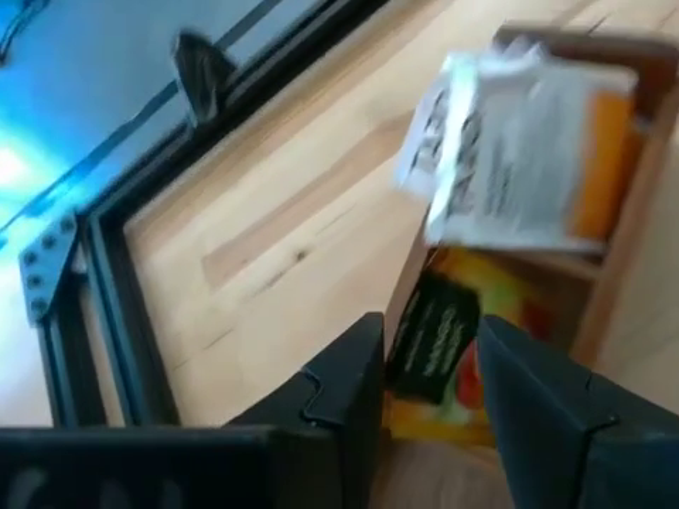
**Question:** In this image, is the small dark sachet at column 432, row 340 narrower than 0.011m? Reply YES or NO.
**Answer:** NO.

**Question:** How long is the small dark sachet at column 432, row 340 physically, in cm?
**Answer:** Approx. 4.4cm.

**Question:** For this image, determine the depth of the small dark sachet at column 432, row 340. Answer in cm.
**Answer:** Approx. 16.2cm.

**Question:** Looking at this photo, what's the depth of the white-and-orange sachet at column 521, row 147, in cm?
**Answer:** Approx. 15.5cm.

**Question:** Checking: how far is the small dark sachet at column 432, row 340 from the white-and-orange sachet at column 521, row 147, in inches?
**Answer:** Approx. 2.9in.

